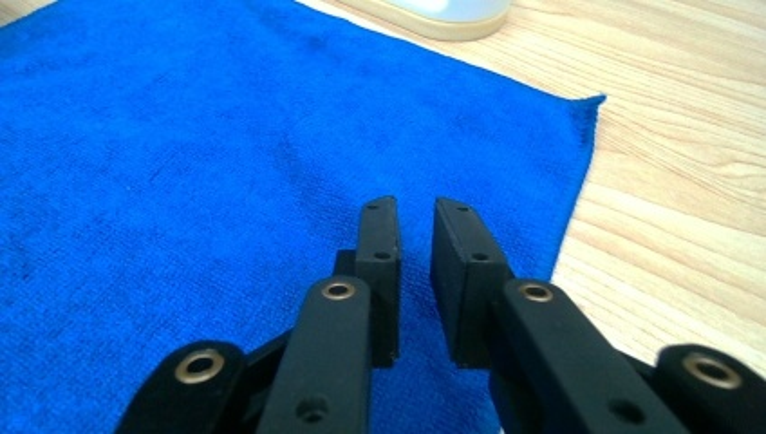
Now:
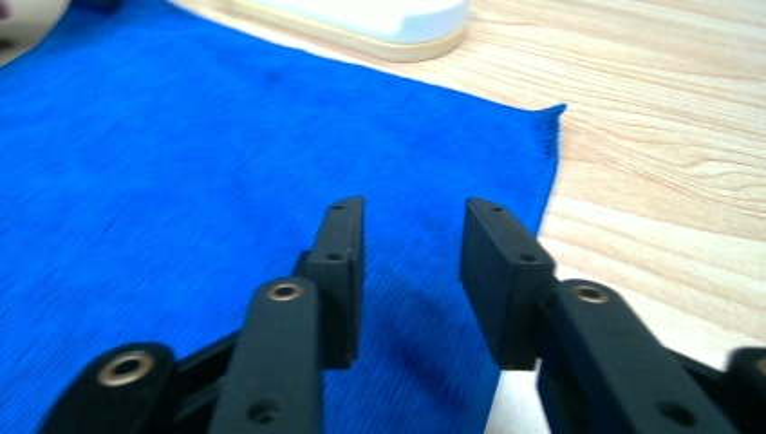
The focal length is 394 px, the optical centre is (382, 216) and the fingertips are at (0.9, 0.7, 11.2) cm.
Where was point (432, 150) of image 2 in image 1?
[472, 129]
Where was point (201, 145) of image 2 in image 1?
[246, 103]
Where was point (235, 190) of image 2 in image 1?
[281, 149]
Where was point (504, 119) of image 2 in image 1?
[543, 105]
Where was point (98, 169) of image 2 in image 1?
[144, 116]
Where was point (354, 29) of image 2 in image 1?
[398, 4]
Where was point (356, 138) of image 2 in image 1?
[399, 110]
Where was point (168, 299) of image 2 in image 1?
[217, 247]
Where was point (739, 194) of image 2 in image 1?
[762, 196]
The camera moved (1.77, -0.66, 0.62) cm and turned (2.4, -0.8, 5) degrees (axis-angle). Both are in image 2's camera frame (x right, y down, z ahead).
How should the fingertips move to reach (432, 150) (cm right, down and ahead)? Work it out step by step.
Match in image 1: (472, 129)
Lens distortion: small
Without the rotation = (472, 129) rotated by (-2.4, 0.8, -5) degrees = (470, 138)
Parallax in x = 470 − 432 = 38 px
Pixels from centre = 470 − 382 = 88 px
Depth = (focal length × move right − pixels from centre × move ahead) / parallax = (394 × 1.77 − 88 × 0.62) / 38 = (697.38 − 54.56) / 38 = 642.82 / 38 = 16.9 cm
Right of the camera = (x − centre x) × depth / focal length = (432 − 382) × 16.9 / 394 = 2.1 cm
Down from the camera = (y − centre y) × depth / focal length = (150 − 216) × 16.9 / 394 = -2.8 cm
Offset = (right, down, depth) − fingertips = (2.1, -2.8, 16.9) − (0.9, 0.7, 11.2) = (1.2, -3.5, 5.7) cm
Would closing now pinch that exact spot? no
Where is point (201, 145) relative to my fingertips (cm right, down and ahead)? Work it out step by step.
Match in image 1: (246, 103)
Lens distortion: small
Without the rotation = (246, 103) rotated by (-2.4, 0.8, -5) degrees = (245, 133)
Parallax in x = 245 − 201 = 44 px
Pixels from centre = 245 − 382 = -137 px
Depth = (focal length × move right − pixels from centre × move ahead) / parallax = (394 × 1.77 − (-137) × 0.62) / 44 = (697.38 − (-84.94)) / 44 = 782.32 / 44 = 17.8 cm
Right of the camera = (x − centre x) × depth / focal length = (201 − 382) × 17.8 / 394 = -8.2 cm
Down from the camera = (y − centre y) × depth / focal length = (145 − 216) × 17.8 / 394 = -3.2 cm
Offset = (right, down, depth) − fingertips = (-8.2, -3.2, 17.8) − (0.9, 0.7, 11.2) = (-9.1, -3.9, 6.6) cm
Would closing now pinch that exact spot? no
